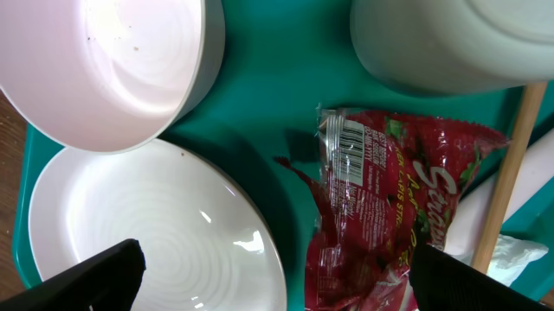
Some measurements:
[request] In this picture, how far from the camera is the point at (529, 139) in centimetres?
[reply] 12.1
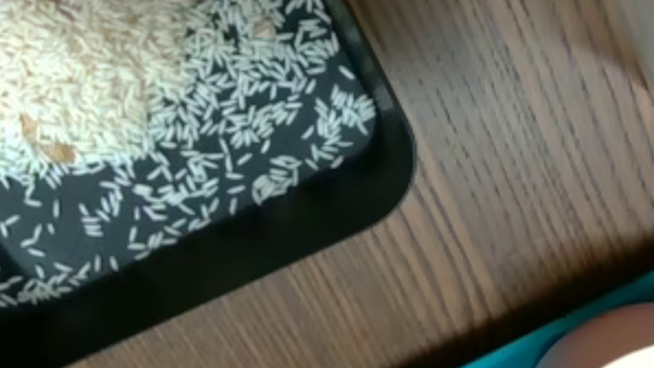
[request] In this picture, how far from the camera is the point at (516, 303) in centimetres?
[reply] 28.4
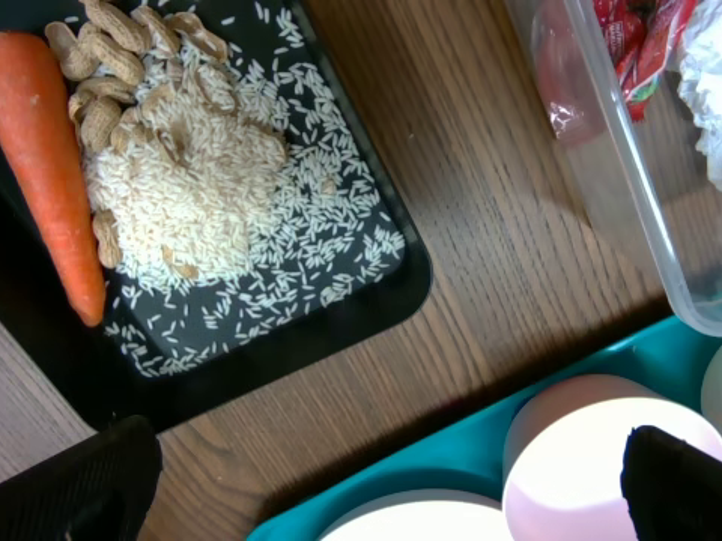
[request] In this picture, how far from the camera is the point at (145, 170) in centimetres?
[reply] 23.2
